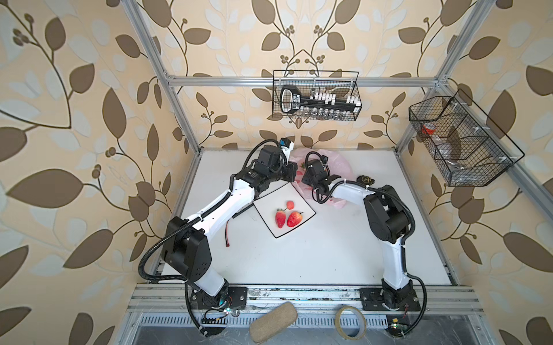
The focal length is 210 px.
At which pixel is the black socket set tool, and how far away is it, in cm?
(291, 99), 85.6 cm
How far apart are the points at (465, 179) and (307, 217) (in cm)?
56.9
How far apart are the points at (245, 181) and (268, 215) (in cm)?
40.2
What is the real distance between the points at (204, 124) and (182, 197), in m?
0.401
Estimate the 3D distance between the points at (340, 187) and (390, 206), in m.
0.158
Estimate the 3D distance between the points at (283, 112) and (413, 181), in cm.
79.9
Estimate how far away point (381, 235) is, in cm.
56.0
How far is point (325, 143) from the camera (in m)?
1.239
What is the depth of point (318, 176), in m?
0.803
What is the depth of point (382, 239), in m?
0.560
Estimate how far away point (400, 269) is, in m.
0.610
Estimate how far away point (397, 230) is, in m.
0.573
